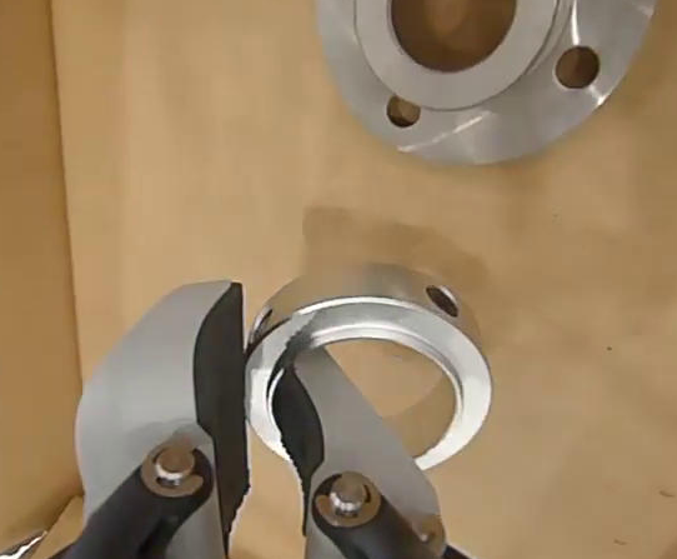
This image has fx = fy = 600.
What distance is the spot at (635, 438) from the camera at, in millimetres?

About 133 mm from the camera.

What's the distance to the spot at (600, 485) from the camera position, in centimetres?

Around 14.1 cm.

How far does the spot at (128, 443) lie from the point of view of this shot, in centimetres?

It's 8.8 cm away.

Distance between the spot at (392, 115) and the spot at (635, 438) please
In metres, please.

Looks like 0.086 m.

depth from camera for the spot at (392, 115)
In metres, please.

Approximately 0.121 m.

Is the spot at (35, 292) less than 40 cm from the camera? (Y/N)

Y.

